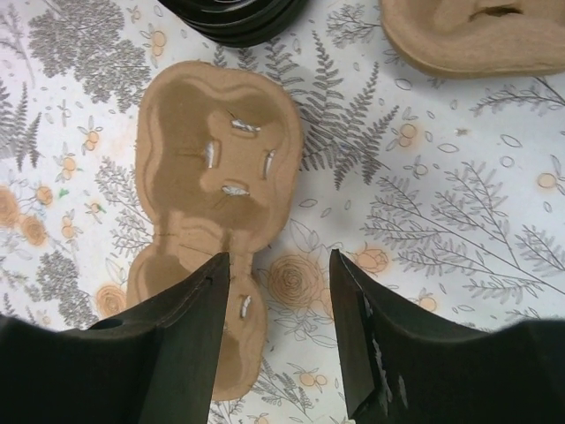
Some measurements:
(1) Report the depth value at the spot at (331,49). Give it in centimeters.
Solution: 20.9
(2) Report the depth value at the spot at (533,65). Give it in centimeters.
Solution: 13.1
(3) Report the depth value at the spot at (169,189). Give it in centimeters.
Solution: 23.1
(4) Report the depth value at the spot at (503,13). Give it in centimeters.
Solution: 16.2
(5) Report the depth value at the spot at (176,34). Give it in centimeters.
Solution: 23.8
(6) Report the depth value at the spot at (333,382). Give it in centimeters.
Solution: 25.3
